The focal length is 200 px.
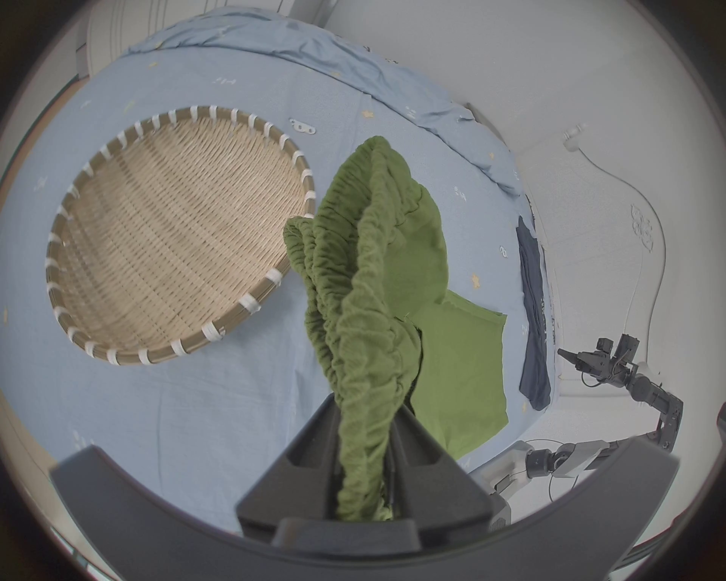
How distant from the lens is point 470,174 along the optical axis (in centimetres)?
53.2

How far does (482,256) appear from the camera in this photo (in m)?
0.437

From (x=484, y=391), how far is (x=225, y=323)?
0.424 m

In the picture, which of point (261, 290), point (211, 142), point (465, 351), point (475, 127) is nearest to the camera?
point (261, 290)

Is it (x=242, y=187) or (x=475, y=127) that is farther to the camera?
(x=475, y=127)

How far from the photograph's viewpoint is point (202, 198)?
0.598 ft

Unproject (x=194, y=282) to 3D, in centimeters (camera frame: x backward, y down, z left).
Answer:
(-16.8, -0.9, 17.9)

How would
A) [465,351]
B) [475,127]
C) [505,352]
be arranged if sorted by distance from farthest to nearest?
[475,127] → [505,352] → [465,351]

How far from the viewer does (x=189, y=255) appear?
0.171 m

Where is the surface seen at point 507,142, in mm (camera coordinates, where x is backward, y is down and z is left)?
(-1076, -1154, -1124)

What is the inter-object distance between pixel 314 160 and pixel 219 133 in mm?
144

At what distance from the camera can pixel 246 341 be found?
18.3 cm

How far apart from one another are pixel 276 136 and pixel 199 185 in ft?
0.372

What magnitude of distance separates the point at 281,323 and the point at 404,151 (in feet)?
1.425

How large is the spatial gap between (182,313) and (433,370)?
1.058 ft

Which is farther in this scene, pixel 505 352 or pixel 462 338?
pixel 505 352

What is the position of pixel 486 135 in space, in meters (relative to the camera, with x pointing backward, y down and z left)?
(-0.586, -0.639, -0.509)

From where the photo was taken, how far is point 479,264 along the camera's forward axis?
0.422 metres

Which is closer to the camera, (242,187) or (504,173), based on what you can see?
(242,187)

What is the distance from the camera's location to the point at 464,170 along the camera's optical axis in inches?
20.36

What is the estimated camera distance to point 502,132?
1.113 m

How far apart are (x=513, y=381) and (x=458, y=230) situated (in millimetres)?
425

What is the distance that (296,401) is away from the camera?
19.3 centimetres
